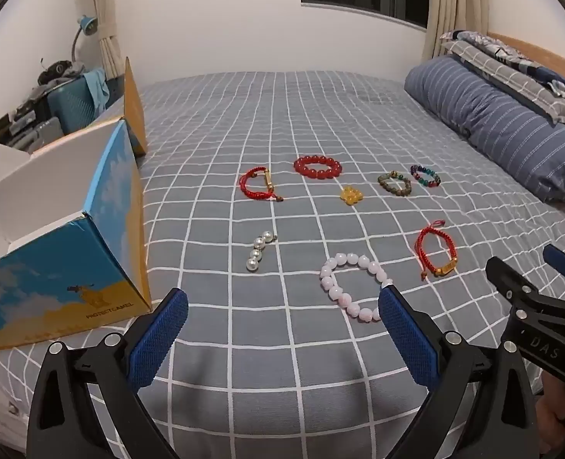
Is the distance from the camera to pixel <184, 143> smaller than the distance from the camera to pixel <474, 197>? True or false?
False

Is the distance from the camera to pixel <193, 387> smaller than the distance from the camera to pixel <263, 169>? True or false?
True

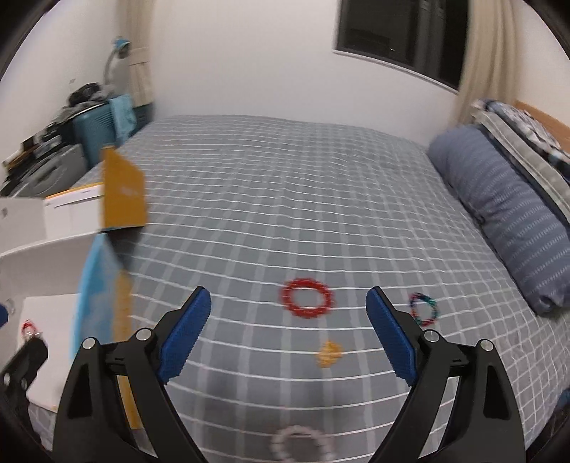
Is the distance from the camera to pixel <470, 204> smaller than the distance from the camera to pixel <276, 143>? True or false?
True

Is the distance from the camera to pixel <342, 354> smaller than the distance from the camera to pixel <207, 283>? True or false?
True

